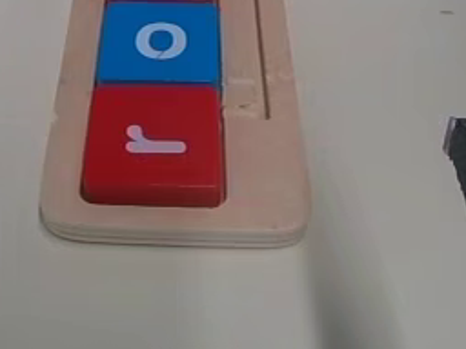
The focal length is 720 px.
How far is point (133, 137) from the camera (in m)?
0.167
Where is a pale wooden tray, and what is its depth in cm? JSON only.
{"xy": [266, 208], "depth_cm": 16.0}
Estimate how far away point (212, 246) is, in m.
0.158
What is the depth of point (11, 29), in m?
0.213
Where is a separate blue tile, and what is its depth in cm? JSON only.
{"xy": [166, 40], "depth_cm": 19.0}
